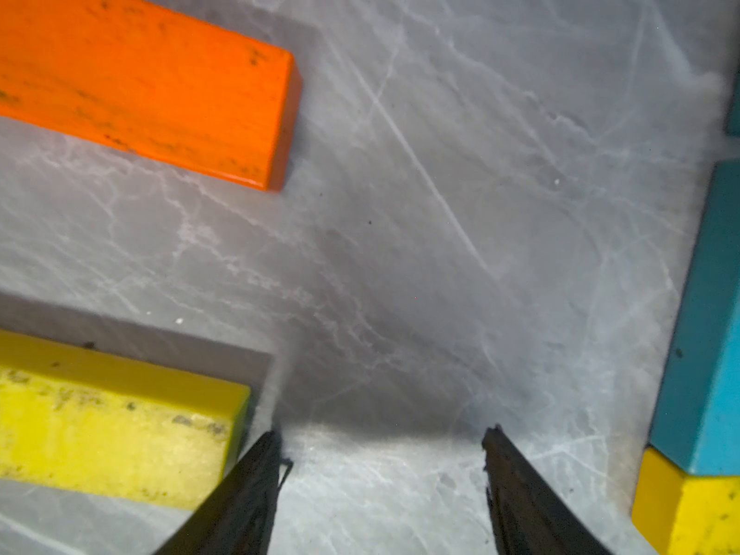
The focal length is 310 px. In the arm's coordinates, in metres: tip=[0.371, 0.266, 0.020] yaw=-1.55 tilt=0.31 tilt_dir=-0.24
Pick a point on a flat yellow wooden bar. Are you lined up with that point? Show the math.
Flat yellow wooden bar: pixel (92, 417)
Where the gripper would land: (383, 430)
Offset right in the picture ≈ -0.075 m
Offset up in the picture ≈ 0.019 m
Picture right, in the arm's axes = (cos(yaw), sin(yaw)) = (cos(-1.55), sin(-1.55)) = (0.021, -1.000)
Picture up, in the arm's axes = (-sin(yaw), cos(yaw)) = (1.000, 0.021)
Move = offset right · picture right + offset up · picture up = -0.075 · (0.021, -1.000) + 0.019 · (1.000, 0.021) = (0.017, 0.075) m
Goal = tip + move = (0.371, 0.266) + (0.017, 0.075) = (0.388, 0.341) m
Length of the move = √(0.017² + 0.075²) = 0.077 m
Lined up (within 0.02 m)? 0.077 ≥ 0.02, so no
